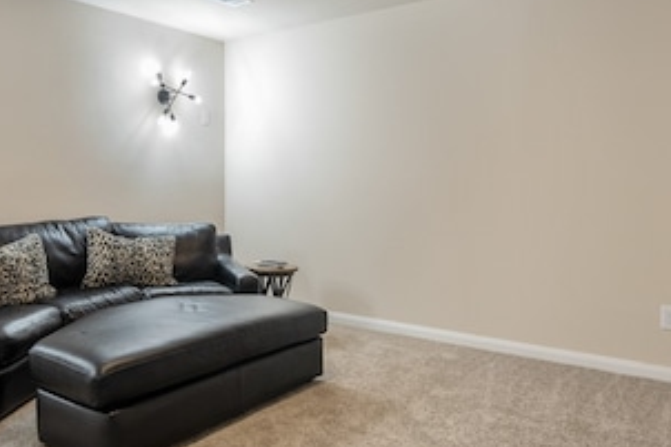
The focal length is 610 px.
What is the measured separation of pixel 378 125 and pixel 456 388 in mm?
2180

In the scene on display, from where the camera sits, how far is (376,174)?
15.9 feet

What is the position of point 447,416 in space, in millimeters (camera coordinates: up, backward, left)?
(-941, -2997, -526)

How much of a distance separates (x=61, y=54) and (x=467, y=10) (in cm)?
293

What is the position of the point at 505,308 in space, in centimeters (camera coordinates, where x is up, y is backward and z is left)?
(-59, -431, -114)

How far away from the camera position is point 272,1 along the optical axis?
14.7 ft

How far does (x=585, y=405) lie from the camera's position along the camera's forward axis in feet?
10.6

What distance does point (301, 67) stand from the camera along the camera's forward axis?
5.22 metres

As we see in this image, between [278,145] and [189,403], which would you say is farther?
[278,145]

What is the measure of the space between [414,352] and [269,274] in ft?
4.13

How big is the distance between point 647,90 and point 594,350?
5.23ft

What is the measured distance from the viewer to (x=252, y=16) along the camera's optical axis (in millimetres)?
4886

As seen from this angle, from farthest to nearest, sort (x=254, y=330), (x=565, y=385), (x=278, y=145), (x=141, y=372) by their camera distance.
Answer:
(x=278, y=145) → (x=565, y=385) → (x=254, y=330) → (x=141, y=372)

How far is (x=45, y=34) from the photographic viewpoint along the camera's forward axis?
4183 mm

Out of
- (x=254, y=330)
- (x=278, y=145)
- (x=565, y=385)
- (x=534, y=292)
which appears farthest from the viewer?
(x=278, y=145)

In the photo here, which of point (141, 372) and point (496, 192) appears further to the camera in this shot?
point (496, 192)

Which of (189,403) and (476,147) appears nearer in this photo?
(189,403)

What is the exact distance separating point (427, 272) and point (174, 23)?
2.94m

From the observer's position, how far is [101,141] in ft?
15.1

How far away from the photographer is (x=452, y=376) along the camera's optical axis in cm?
364

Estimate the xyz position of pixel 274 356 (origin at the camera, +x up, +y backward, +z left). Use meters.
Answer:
(-0.68, -3.04, 0.32)

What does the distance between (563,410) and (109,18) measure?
4134 millimetres

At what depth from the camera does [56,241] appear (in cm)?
386
